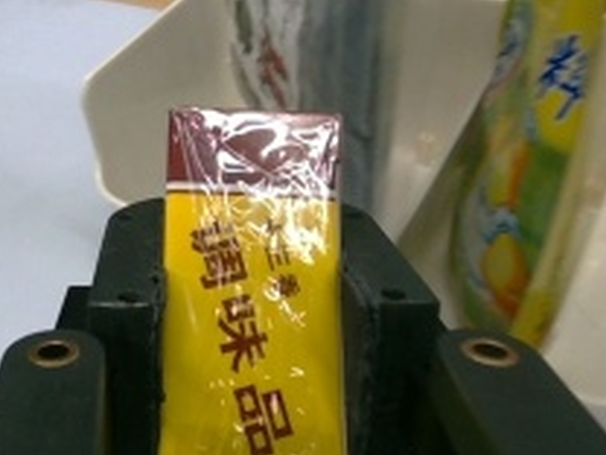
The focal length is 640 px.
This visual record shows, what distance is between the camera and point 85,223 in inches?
12.74

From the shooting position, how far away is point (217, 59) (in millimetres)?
330

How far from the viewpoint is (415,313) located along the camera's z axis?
0.078 metres

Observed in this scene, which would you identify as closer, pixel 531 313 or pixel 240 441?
pixel 240 441

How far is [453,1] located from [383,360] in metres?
0.240

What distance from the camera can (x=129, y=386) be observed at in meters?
0.075

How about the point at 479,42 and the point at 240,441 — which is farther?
the point at 479,42

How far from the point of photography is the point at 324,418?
3.34 inches

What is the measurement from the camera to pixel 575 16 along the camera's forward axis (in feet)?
0.527

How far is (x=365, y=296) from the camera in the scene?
81 millimetres

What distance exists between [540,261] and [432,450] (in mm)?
131

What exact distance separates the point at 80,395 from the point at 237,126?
43mm

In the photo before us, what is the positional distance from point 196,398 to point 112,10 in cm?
46.7

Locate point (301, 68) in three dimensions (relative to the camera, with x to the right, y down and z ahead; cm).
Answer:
(-0.1, -5.0, 20.1)

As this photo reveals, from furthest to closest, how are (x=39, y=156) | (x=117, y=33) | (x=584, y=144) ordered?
(x=117, y=33), (x=39, y=156), (x=584, y=144)

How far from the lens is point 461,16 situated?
28.7cm

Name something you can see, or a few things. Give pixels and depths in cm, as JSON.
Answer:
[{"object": "packet", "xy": [252, 328], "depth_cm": 8.6}]

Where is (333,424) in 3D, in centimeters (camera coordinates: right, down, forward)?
(0.4, 2.5, 8.5)
